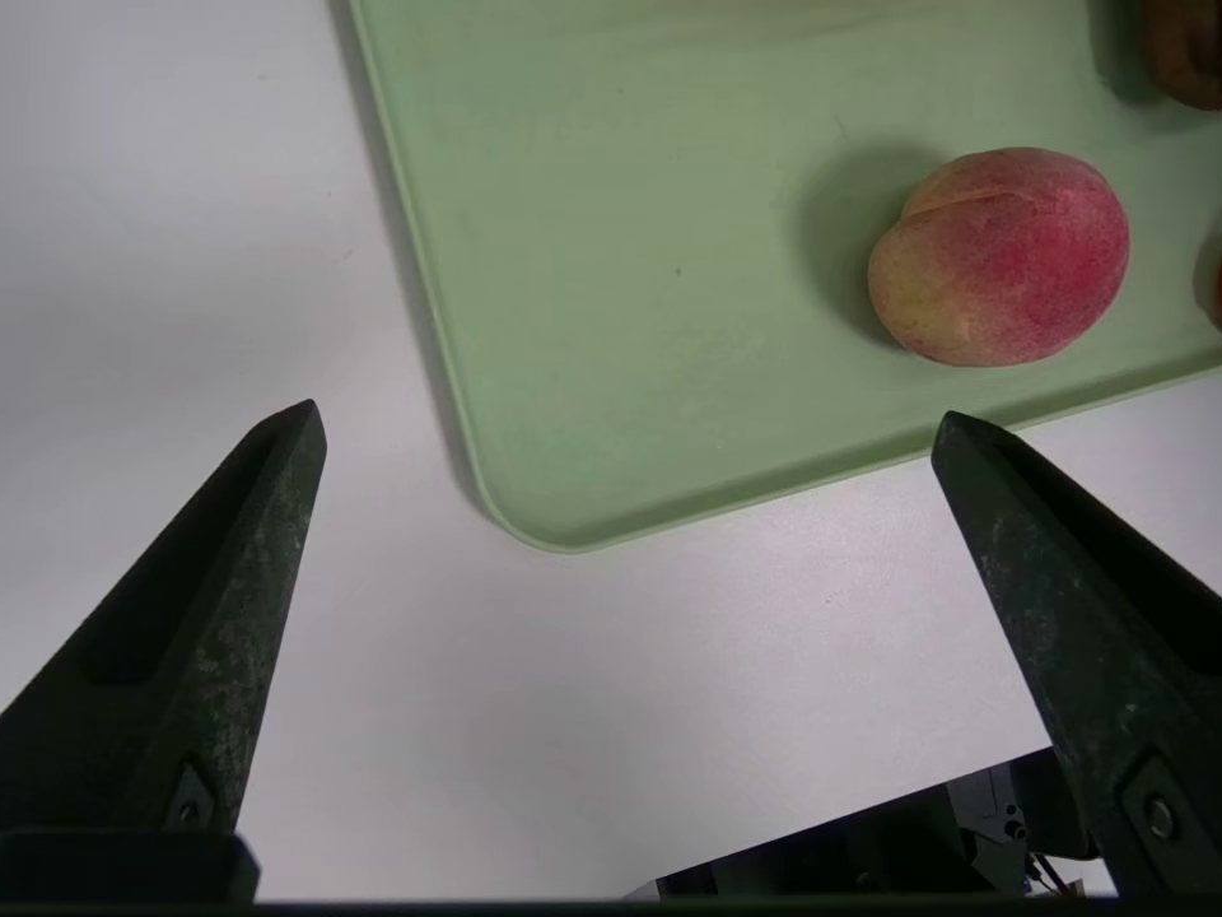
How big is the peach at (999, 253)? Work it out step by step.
Real size ≈ 6.6 cm
Edge pixels: (999, 150), (999, 364)
Apparent size = 364 - 150 = 214 px
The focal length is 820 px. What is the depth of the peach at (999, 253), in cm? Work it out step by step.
Depth = focal length × real size / apparent size = 820 × 6.6 / 214 = 25.3 cm
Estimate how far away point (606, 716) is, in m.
0.313
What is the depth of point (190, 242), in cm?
27.0
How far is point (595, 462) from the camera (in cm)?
29.7
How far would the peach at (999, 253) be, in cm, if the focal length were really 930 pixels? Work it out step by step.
Depth = focal length × real size / apparent size = 930 × 6.6 / 214 = 28.7 cm
